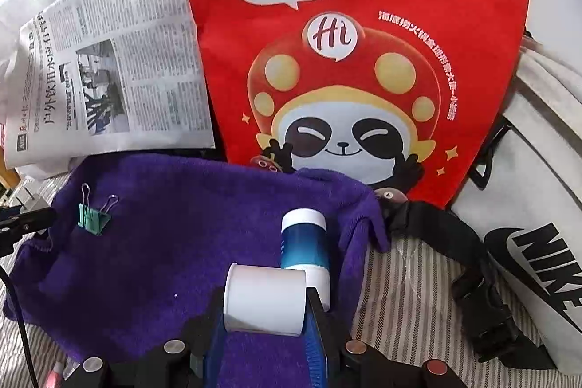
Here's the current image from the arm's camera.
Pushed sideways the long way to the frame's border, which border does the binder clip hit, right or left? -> right
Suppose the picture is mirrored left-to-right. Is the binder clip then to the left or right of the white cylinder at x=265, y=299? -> right
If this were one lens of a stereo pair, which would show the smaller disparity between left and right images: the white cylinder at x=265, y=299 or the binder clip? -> the binder clip
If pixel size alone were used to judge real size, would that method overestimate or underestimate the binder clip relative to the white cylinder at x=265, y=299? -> underestimate
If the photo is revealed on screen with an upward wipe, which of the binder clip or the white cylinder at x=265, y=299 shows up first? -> the white cylinder
